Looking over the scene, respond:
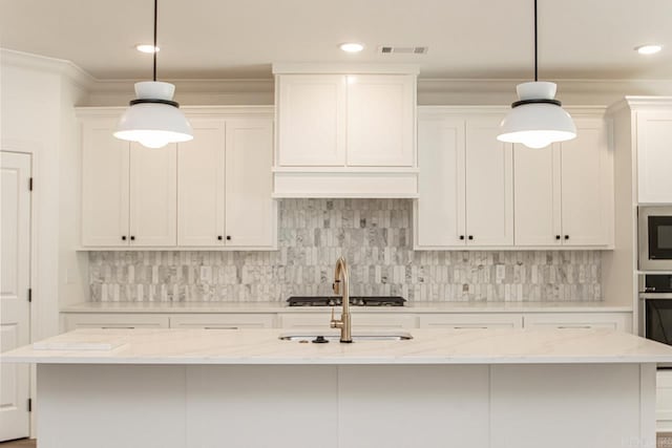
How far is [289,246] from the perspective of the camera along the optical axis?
519 centimetres

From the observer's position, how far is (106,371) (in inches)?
111

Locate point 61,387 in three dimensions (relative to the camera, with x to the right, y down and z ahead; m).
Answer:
(-1.21, 0.72, 2.84)

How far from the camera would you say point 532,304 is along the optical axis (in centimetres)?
489

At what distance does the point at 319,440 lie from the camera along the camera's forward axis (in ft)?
9.20

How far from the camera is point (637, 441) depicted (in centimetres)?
282

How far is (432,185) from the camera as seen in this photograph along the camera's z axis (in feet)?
16.1

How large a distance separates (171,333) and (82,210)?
2.12m

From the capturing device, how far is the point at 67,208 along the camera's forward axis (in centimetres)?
477

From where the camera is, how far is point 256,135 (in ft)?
16.0

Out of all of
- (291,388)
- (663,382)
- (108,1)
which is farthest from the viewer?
(663,382)

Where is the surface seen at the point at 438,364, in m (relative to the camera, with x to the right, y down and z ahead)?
(0.44, 0.60, 2.77)

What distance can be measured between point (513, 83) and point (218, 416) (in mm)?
3616

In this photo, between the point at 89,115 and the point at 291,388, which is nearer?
the point at 291,388

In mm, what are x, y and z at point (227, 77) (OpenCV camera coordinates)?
(-853, -1154, 5059)

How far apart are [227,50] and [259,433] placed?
265cm

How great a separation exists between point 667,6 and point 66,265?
4286mm

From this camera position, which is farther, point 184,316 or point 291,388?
point 184,316

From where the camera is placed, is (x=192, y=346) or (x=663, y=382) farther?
(x=663, y=382)

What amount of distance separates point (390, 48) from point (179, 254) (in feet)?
7.67

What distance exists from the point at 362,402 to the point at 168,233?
102 inches

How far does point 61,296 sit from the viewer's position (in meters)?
4.65

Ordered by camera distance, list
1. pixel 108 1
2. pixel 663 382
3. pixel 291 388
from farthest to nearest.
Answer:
pixel 663 382 → pixel 108 1 → pixel 291 388
